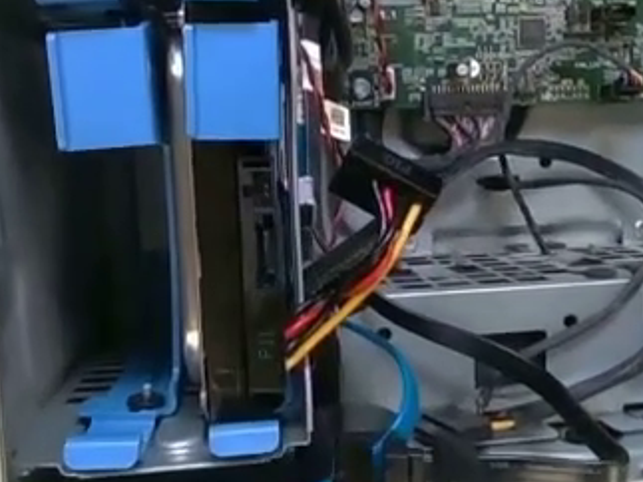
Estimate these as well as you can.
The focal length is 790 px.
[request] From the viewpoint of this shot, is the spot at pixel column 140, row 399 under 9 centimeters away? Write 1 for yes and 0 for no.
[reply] 0
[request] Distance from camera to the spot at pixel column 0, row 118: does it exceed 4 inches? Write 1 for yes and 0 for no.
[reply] 1
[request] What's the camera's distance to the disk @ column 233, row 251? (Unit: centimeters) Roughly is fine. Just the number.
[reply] 19
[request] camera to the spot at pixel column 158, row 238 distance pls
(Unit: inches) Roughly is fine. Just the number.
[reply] 13
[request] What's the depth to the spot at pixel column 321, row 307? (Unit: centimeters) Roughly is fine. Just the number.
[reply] 19
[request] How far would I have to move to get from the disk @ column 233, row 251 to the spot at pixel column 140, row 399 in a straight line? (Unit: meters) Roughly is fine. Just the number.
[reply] 0.05
